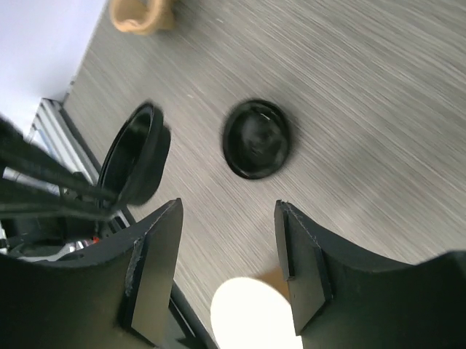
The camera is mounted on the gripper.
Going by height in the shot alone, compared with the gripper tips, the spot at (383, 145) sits higher.
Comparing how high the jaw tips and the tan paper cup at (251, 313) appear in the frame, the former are higher.
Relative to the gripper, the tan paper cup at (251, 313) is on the right.
